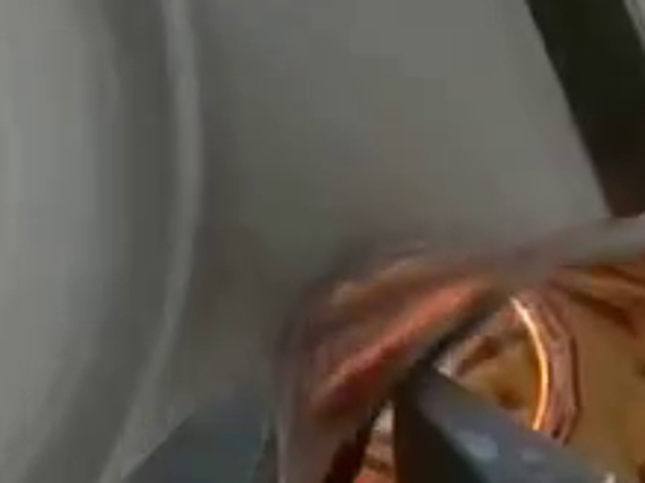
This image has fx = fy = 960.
Question: depth from camera for the spot at x=54, y=425
A rough figure will do.
Answer: Approximately 20 centimetres.

Question: Which is nearer to the camera, would you say: the spot at x=166, y=455 or the spot at x=260, y=107?
Answer: The nearer one is the spot at x=166, y=455.

Question: At what distance from the camera does the spot at x=413, y=113 appear? A rough figure will do.
Answer: Looks like 22 centimetres.

